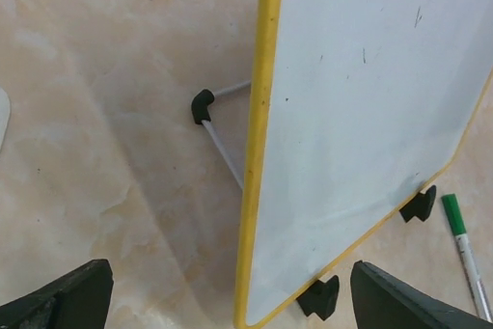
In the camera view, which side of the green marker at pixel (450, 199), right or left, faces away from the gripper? right
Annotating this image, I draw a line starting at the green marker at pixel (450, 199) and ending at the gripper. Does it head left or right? left
